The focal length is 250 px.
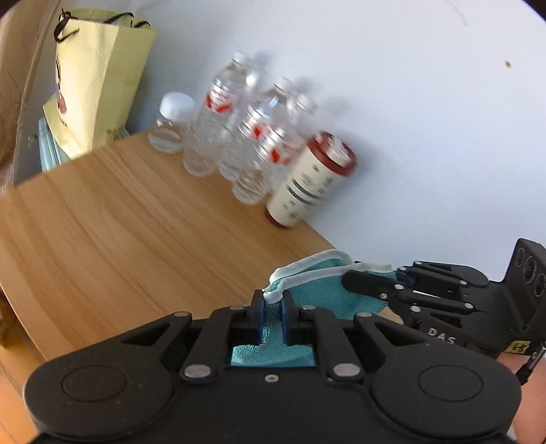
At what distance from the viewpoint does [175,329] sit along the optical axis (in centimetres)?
7.8

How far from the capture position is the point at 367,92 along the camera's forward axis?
35.9 centimetres

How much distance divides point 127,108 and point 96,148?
103mm

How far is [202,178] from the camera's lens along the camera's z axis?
461 millimetres

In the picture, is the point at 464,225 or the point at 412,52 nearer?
the point at 412,52

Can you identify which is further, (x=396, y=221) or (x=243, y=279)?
(x=396, y=221)

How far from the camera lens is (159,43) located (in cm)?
46.4

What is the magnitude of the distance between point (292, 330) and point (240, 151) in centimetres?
40.0

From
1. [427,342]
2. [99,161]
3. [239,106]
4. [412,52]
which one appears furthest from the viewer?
[239,106]

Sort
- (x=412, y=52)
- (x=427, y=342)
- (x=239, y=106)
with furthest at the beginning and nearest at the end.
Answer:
1. (x=239, y=106)
2. (x=412, y=52)
3. (x=427, y=342)

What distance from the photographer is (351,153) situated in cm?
39.1

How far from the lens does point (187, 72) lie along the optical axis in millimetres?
470

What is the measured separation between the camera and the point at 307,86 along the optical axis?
0.394 metres

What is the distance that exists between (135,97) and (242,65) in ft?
1.216

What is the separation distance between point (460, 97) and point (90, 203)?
59.9cm

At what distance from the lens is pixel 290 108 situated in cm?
37.8

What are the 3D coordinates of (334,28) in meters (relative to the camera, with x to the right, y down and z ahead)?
(0.101, -0.342, 0.323)

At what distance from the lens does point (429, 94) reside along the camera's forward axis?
0.315 metres

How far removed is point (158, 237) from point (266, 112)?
0.261 m

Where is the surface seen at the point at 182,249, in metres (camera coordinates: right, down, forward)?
(-0.133, 0.027, 0.352)

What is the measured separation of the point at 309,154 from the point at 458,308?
306 mm

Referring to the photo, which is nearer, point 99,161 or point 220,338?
point 220,338

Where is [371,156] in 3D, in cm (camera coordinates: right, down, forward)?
(16.6, -12.9, 41.0)
